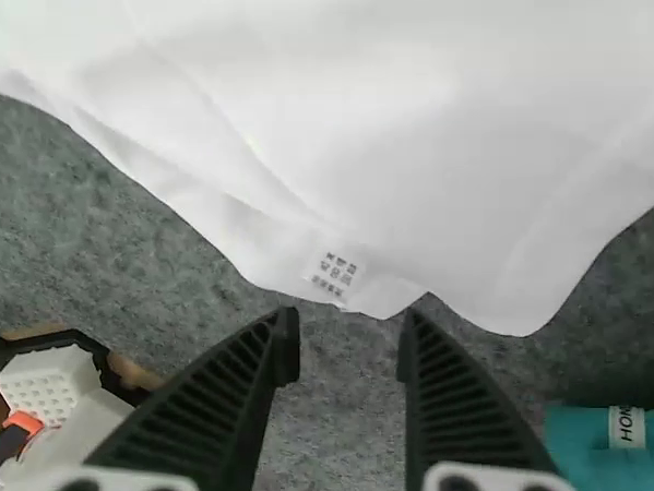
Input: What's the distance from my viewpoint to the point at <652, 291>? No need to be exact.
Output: 15 centimetres
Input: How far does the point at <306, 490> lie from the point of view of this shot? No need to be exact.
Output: 28 centimetres
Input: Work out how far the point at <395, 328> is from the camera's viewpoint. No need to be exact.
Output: 18 centimetres
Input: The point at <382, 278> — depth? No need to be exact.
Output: 17 centimetres
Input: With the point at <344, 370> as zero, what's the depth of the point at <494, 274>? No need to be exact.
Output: -5 centimetres
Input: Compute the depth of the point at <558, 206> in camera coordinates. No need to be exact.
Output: 14 centimetres
